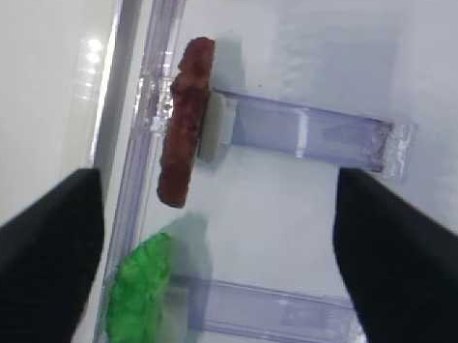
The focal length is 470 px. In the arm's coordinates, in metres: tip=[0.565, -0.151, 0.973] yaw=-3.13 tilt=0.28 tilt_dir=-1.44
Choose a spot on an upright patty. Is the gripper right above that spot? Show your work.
Upright patty: pixel (184, 136)
Spot straight below the gripper: (225, 121)
Offset right in the image: about -0.018 m
Offset up in the image: about 0.000 m
Image right, in the arm's axes = (cos(yaw), sin(yaw)) = (cos(-3.13), sin(-3.13)) = (-1.000, -0.012)
Image up, in the arm's axes = (-sin(yaw), cos(yaw)) = (0.012, -1.000)
Move = offset right * image right + offset up * image up = -0.018 * (-1.000, -0.012) + 0.000 * (0.012, -1.000) = (0.018, 0.000) m
Target = tip + move = (0.565, -0.151) + (0.018, 0.000) = (0.583, -0.151) m
Length of the move = sqrt(0.018^2 + 0.000^2) = 0.018 m
Lined up (within 0.02 m)? 0.018 < 0.02, so yes
